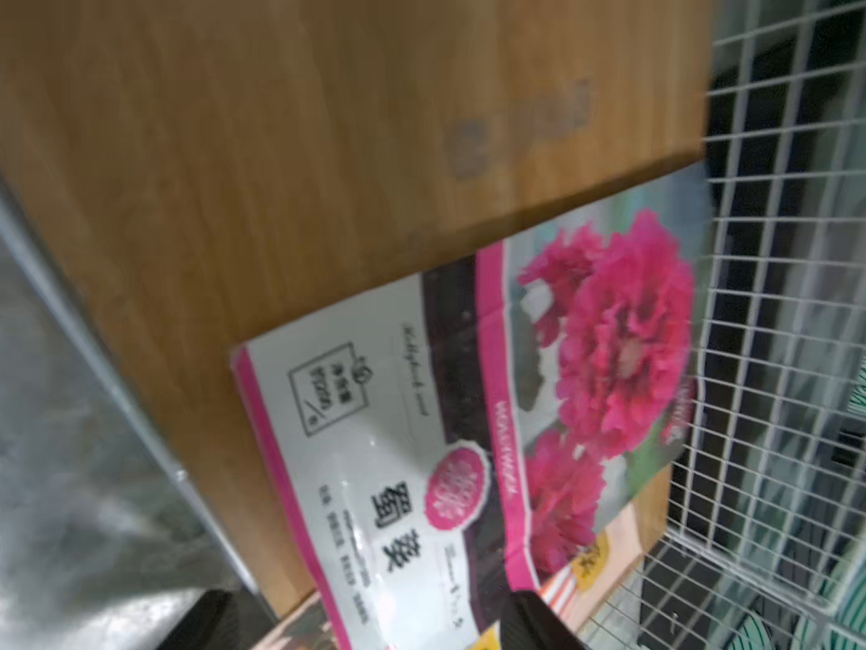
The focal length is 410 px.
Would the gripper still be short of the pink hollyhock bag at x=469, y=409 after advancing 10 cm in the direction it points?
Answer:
nope
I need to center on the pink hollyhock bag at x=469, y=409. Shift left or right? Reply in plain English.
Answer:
Right, as far as I can tell.
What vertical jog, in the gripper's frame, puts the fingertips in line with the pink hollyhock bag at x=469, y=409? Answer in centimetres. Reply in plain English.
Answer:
Shift 2.4 cm up to line up.
